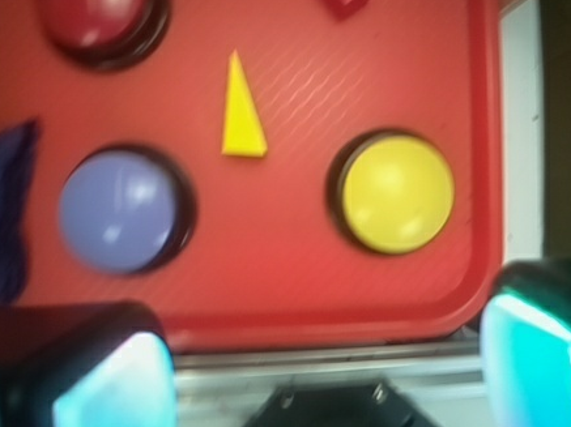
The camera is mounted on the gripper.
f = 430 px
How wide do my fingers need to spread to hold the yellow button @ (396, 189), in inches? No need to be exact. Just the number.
3
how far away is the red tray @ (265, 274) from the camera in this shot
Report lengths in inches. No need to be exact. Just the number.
12
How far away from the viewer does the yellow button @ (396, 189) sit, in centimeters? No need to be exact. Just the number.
27
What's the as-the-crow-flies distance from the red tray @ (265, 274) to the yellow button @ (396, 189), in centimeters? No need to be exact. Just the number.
11
